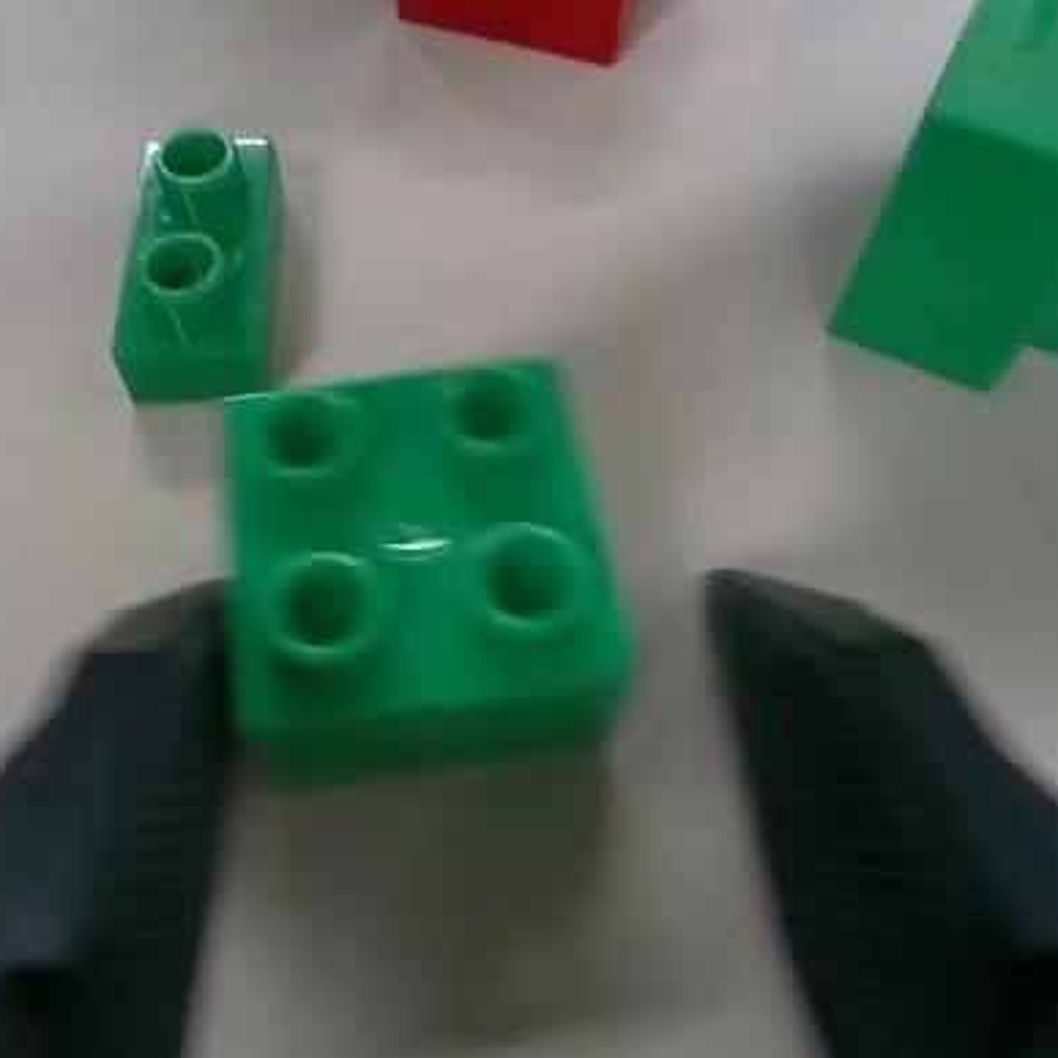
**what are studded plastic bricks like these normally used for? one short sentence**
They are toy bricks that children snap together to build things.

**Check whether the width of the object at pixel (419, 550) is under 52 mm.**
Yep.

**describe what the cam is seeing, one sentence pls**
A close-up of green plastic toy bricks and part of a red one on a pale surface, with two dark gripper fingers on either side of a green brick with four hollow studs.

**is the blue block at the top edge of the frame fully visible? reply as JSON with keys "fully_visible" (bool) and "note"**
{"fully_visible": false, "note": "The block at the top edge is red, not blue, and it is cut off by the frame."}

